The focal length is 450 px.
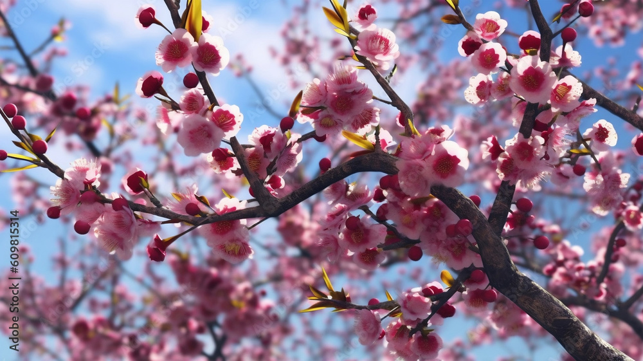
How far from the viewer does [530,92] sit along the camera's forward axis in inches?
80.7

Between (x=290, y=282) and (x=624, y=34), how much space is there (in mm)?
7683

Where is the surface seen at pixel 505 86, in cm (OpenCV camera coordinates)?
(94, -48, 231)

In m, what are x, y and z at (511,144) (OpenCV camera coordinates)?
(0.91, -0.17, 2.16)

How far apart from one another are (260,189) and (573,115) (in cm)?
159

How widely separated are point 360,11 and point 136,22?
3.58 ft

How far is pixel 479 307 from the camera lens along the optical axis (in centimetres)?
231

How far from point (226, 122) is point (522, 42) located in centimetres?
152

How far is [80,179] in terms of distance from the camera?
6.32 ft

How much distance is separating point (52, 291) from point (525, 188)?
750cm

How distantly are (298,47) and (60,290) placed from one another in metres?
6.14

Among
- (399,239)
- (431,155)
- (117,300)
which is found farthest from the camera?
(117,300)

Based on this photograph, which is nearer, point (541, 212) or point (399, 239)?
point (399, 239)

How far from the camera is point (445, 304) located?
2.23 meters

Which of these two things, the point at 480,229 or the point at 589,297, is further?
the point at 589,297

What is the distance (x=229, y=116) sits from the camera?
2014 mm

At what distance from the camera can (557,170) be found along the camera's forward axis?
2.68 metres

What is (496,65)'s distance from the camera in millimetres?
2172

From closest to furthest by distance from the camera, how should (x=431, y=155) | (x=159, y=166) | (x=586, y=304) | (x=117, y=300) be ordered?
(x=431, y=155)
(x=586, y=304)
(x=117, y=300)
(x=159, y=166)

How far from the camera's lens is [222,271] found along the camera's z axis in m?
5.07

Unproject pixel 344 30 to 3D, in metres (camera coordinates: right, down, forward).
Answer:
(0.11, -0.72, 2.16)

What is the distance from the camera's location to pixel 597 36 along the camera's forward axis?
8570 millimetres

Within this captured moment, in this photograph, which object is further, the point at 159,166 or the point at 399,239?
the point at 159,166
